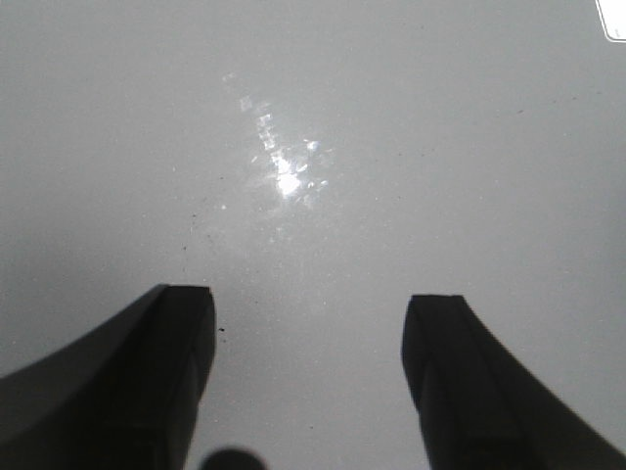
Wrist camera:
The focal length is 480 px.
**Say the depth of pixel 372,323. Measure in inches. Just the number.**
10.2

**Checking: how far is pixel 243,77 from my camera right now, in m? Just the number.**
0.331

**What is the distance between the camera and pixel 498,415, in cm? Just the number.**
7.6

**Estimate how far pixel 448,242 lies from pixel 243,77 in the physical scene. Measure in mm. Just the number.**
176

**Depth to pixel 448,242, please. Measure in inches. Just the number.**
11.0

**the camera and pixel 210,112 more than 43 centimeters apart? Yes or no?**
no

